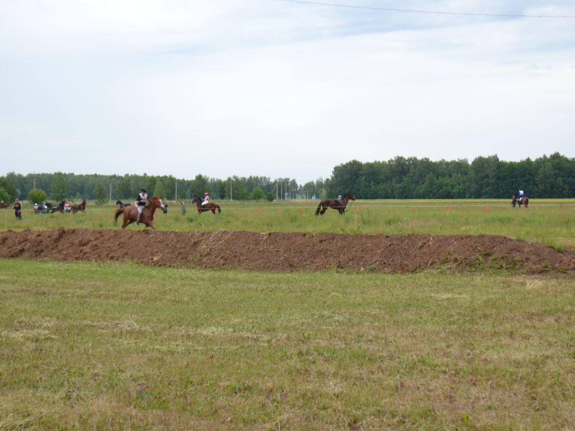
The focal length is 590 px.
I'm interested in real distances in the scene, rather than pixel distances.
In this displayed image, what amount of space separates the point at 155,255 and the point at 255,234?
305 cm

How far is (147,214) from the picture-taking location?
947 inches

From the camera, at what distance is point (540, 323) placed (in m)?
8.40

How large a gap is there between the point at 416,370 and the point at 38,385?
380cm

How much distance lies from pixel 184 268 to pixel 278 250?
266cm

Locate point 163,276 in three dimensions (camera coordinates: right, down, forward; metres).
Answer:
(-3.06, 1.51, 14.45)

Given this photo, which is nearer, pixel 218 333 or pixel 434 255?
pixel 218 333

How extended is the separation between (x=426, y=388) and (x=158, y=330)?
4.05 meters

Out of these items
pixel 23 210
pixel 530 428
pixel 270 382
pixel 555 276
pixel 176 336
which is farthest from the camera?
pixel 23 210

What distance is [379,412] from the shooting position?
506cm

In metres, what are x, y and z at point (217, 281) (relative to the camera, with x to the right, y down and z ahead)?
(-1.60, 1.51, 13.36)

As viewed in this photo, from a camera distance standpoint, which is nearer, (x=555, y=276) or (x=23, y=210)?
(x=555, y=276)

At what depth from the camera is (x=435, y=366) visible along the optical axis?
6294 millimetres

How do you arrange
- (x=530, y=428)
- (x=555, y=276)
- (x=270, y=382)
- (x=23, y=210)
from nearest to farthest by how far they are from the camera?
(x=530, y=428) < (x=270, y=382) < (x=555, y=276) < (x=23, y=210)

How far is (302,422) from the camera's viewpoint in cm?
487

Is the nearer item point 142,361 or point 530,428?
point 530,428

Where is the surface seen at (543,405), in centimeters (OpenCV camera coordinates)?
(224, 167, 518)

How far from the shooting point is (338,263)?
50.0 ft

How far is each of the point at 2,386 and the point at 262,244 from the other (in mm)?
11337

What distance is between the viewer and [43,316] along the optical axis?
9.23 metres

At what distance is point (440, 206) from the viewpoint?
167 ft

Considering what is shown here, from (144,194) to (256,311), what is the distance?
16.6 metres

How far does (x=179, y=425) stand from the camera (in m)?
4.82
